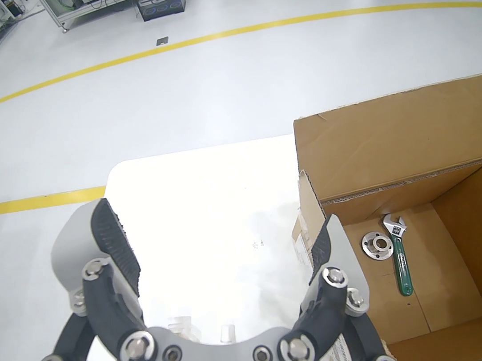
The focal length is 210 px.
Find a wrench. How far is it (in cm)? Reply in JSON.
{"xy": [400, 263], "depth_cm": 38.3}
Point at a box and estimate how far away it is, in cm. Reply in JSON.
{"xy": [396, 148], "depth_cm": 27.2}
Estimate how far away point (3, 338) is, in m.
1.097
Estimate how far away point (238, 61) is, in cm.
163.7
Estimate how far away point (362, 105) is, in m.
0.256
